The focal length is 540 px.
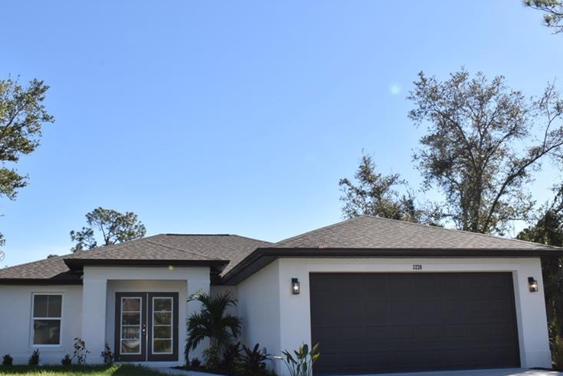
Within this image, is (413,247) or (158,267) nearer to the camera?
(413,247)

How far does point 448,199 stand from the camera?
83.5ft

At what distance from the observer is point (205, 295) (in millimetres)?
14761

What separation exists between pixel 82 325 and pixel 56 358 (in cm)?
127

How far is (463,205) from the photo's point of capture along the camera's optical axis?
24834mm

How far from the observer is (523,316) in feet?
39.2

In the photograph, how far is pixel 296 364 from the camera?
10.4m

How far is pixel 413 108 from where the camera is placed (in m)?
25.1

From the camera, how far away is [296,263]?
11.2m

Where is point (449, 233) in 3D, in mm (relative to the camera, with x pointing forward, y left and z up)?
(13504, -4100, -1121)

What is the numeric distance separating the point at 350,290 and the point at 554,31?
6.52 meters

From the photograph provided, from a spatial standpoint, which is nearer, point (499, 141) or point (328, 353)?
point (328, 353)

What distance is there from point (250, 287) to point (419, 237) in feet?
15.6

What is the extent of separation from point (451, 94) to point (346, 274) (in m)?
15.3

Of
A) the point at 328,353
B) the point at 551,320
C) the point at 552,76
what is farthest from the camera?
the point at 552,76

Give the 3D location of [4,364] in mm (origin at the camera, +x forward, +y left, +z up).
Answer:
(14819, 7935, -5055)

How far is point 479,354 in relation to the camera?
38.8 feet

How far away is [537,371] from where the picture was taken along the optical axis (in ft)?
36.5

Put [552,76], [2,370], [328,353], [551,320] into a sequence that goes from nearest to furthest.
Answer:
[328,353], [2,370], [551,320], [552,76]

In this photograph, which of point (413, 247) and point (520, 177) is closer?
point (413, 247)

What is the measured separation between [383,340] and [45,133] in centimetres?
1840

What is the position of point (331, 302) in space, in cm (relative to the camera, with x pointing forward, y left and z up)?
(1136, -104, -240)

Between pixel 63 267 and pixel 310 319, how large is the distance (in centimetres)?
962
